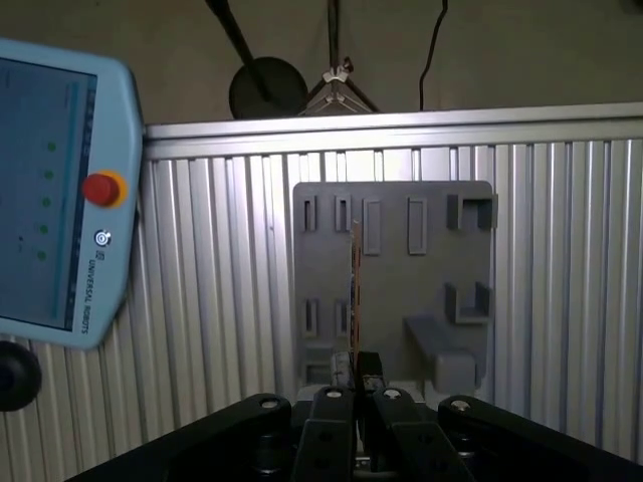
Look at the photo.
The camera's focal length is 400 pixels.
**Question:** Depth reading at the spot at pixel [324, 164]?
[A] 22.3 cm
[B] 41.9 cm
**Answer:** B

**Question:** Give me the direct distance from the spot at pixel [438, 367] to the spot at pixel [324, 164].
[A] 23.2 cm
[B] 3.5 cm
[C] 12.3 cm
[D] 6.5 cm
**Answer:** A

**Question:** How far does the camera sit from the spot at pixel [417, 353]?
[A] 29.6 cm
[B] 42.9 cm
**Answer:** B

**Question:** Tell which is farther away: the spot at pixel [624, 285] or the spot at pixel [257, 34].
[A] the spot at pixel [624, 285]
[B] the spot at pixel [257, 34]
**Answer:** B

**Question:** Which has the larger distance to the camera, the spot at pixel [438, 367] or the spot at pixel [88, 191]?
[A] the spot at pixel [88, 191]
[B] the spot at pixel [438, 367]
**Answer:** A

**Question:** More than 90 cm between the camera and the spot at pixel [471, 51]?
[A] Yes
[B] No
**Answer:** A

